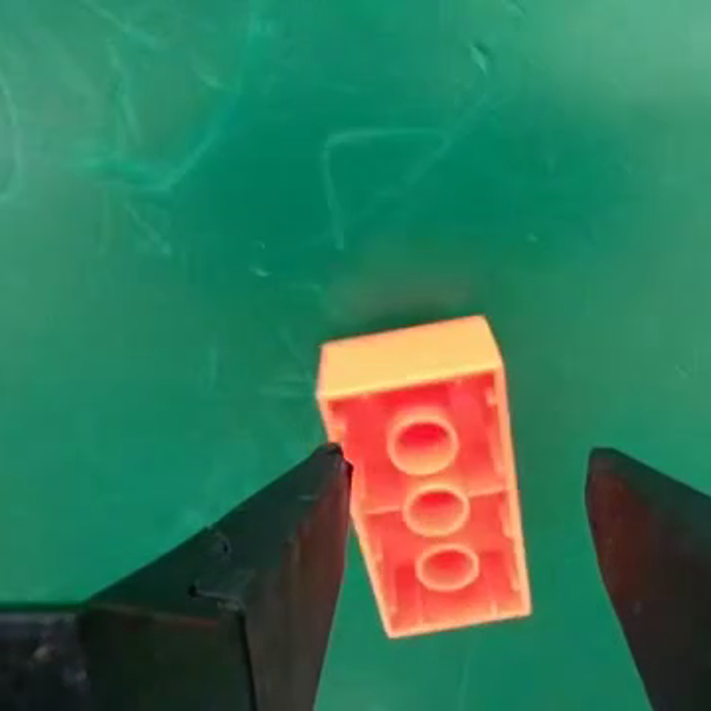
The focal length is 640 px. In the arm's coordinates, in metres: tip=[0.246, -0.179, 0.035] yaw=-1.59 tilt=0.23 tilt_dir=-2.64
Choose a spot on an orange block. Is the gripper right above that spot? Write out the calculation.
Orange block: at (423, 474)
Going straight down, the gripper lands at: (462, 440)
Gap right in the picture ≈ -0.007 m
Gap up in the picture ≈ -0.006 m
Picture right, in the arm's axes = (cos(yaw), sin(yaw)) = (cos(-1.59), sin(-1.59)) = (-0.019, -1.000)
Picture up, in the arm's axes = (-sin(yaw), cos(yaw)) = (1.000, -0.019)
Move = gap right · picture right + gap up · picture up = -0.007 · (-0.019, -1.000) + (-0.006) · (1.000, -0.019) = (-0.006, 0.007) m
New position = tip + move = (0.246, -0.179) + (-0.006, 0.007) = (0.240, -0.172) m
Length of the move = √((-0.006)² + 0.007²) = 0.009 m
Lined up (within 0.02 m)? 0.009 < 0.02, so yes
